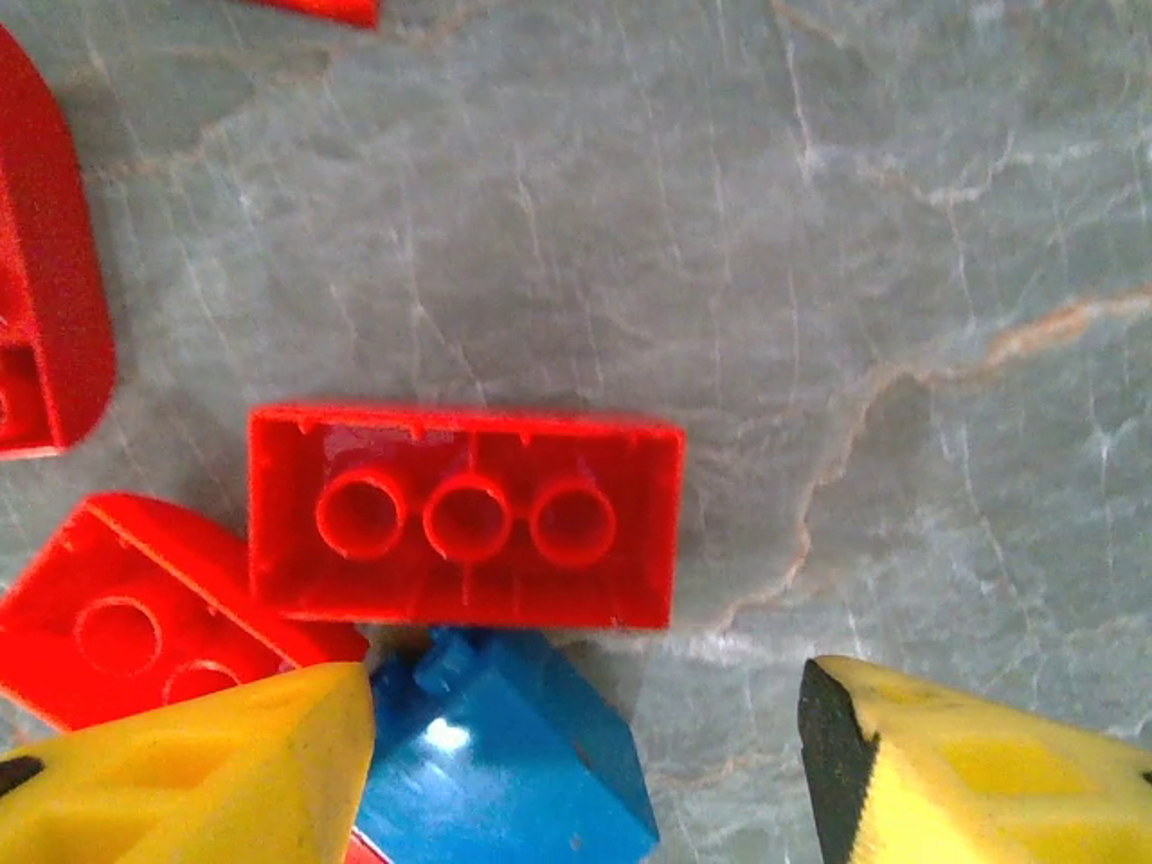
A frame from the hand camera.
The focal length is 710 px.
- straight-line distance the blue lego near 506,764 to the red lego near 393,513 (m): 0.041
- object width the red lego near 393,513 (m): 0.031
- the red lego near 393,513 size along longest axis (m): 0.062
